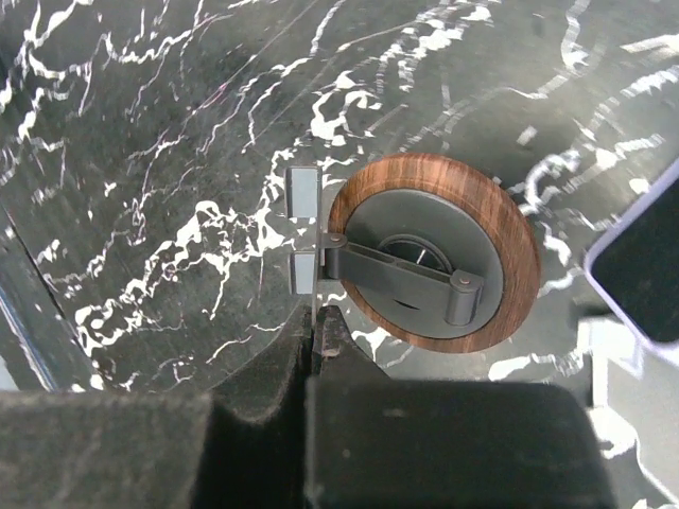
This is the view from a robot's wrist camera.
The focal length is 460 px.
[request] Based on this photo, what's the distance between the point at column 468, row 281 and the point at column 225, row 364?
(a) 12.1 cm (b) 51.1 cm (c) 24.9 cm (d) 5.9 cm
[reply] c
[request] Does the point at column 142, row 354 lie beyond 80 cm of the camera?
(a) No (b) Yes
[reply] a
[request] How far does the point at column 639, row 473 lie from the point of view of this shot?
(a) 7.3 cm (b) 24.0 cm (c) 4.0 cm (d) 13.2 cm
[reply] b
